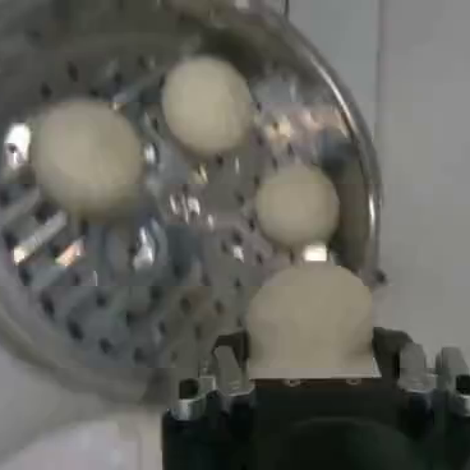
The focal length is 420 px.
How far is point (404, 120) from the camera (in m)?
0.609
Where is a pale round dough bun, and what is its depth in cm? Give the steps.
Position in the image: (206, 93)
Edge pixels: (172, 69), (242, 139)
Apparent size = √((242 − 172)² + (139 − 69)²) = 99 px
Actual size ≈ 7.2 cm
Depth = focal length × actual size ÷ apparent size = 420 × 7.2 ÷ 99 = 30.5 cm
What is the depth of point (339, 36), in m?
0.647
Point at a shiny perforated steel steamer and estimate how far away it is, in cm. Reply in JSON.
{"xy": [109, 299], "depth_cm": 29.6}
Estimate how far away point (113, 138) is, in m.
0.279
